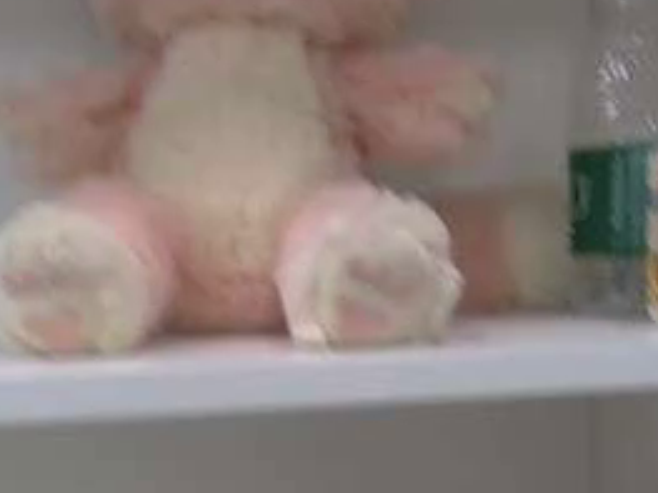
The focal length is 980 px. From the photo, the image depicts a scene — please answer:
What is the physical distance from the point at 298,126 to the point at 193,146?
0.050 m

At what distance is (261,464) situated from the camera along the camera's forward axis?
1.962ft

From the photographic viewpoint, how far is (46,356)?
398mm

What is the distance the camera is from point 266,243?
449mm

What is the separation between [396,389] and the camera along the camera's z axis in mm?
369

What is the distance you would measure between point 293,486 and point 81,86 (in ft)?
0.889

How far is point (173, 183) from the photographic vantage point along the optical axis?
46.0 cm

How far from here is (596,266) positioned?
48.7cm

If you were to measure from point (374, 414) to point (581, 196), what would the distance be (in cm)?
20.1

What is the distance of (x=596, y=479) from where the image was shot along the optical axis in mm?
617

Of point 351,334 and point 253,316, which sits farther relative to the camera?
point 253,316

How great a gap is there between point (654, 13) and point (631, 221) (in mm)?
103

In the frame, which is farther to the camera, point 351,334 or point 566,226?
point 566,226

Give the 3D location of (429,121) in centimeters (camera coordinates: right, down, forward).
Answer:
(4.8, -5.8, 47.6)

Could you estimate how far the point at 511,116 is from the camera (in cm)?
61.6

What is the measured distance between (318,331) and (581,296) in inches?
6.90

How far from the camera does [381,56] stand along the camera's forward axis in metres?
0.498

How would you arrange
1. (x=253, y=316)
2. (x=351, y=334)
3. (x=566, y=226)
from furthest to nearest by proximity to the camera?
(x=566, y=226)
(x=253, y=316)
(x=351, y=334)

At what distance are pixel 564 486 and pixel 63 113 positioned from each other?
383 mm

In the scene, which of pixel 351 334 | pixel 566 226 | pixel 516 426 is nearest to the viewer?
pixel 351 334

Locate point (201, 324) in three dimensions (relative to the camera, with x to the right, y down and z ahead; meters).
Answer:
(-0.060, 0.037, 0.460)

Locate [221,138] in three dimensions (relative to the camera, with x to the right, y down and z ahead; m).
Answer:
(-0.049, -0.048, 0.462)

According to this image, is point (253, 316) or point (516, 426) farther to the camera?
point (516, 426)
